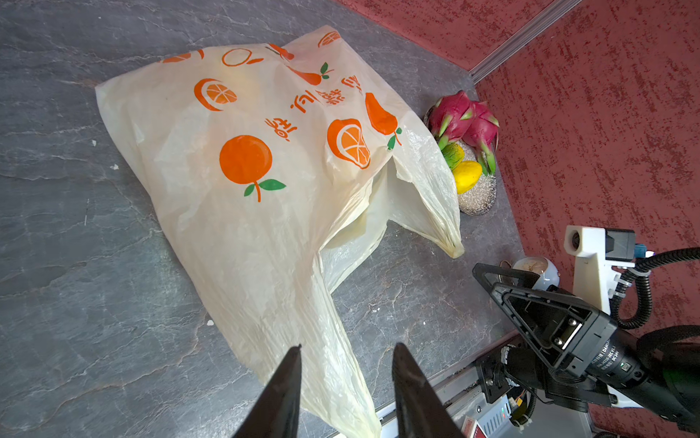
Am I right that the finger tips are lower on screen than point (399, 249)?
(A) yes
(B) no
A
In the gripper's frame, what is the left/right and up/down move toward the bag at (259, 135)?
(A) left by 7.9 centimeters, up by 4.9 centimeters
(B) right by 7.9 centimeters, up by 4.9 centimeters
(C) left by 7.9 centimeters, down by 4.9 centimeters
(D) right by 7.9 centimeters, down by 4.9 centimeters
A
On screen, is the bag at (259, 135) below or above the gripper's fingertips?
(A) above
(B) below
A
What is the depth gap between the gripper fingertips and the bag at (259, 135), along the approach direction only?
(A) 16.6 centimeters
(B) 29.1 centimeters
A
